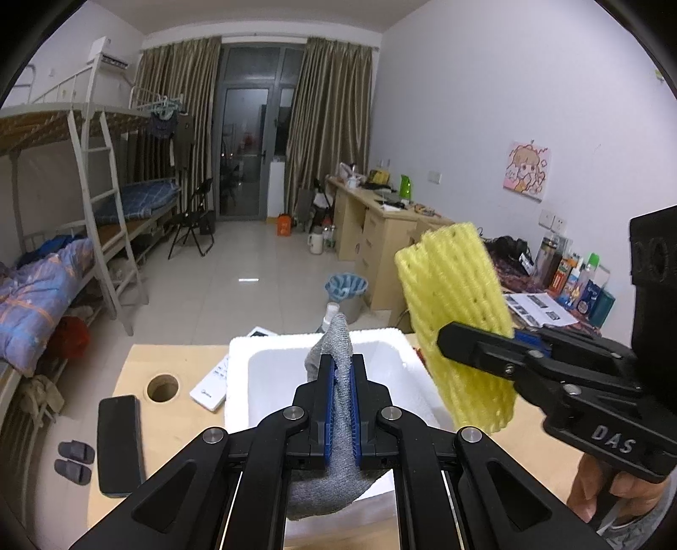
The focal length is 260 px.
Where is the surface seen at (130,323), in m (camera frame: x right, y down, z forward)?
(-1.478, 0.205, 1.386)

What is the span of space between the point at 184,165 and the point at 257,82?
1.489 metres

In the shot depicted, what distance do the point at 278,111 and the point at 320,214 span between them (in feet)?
5.403

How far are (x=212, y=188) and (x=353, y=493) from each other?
3.766 m

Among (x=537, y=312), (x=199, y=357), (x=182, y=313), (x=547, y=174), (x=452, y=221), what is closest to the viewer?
(x=199, y=357)

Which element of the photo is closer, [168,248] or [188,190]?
[168,248]

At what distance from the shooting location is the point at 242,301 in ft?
5.988

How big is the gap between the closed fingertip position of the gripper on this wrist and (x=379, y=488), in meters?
0.094

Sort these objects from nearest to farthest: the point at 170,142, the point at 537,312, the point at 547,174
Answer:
the point at 537,312, the point at 547,174, the point at 170,142

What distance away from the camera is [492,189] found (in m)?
1.326

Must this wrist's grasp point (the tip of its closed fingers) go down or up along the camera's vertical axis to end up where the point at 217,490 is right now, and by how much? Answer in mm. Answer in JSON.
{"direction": "down", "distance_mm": 19}

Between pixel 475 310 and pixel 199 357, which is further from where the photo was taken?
pixel 199 357

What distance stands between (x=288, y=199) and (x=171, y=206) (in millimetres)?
1531

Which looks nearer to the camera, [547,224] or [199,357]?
[199,357]

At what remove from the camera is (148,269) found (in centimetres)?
201.5

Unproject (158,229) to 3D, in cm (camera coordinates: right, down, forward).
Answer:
(-207.1, -73.5, 238.7)

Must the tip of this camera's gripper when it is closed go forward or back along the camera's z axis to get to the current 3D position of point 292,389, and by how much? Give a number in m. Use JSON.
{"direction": "forward", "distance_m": 0.130}

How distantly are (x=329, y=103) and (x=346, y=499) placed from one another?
3.684 metres

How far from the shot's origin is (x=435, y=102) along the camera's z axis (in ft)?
5.552

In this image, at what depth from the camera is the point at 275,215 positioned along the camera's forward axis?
136.73 inches

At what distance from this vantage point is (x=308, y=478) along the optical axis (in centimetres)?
8.1

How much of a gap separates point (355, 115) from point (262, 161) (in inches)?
54.79

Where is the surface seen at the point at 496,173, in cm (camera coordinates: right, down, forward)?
(95.7, -74.0, 126.0)

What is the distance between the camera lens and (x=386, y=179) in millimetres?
2612

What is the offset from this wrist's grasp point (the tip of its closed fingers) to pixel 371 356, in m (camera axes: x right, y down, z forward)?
(0.032, 0.030, 0.133)

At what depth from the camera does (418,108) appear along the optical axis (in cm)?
194.8

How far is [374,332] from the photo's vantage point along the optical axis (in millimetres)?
268
